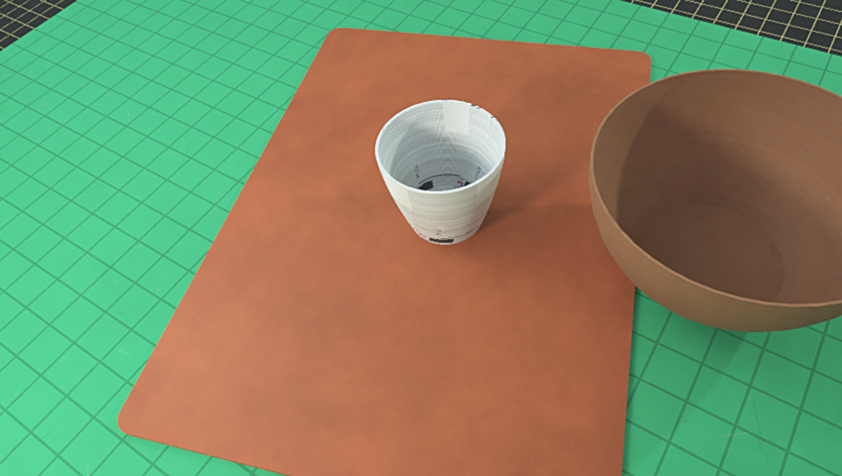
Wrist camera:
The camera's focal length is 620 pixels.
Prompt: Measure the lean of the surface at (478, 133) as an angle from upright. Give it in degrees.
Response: 9 degrees

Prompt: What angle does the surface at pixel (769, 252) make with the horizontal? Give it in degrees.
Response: 0 degrees

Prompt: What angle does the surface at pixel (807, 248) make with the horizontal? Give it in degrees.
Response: 51 degrees

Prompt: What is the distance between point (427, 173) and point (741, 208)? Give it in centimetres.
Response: 21.0 centimeters

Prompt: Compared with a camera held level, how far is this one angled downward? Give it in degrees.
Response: 53 degrees

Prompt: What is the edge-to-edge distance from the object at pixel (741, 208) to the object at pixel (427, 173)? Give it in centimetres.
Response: 5.1 centimeters

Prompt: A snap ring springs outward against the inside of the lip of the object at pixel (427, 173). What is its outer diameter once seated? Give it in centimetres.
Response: 7.7 centimeters

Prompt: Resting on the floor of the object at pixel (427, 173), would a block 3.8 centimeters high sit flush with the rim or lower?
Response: Yes

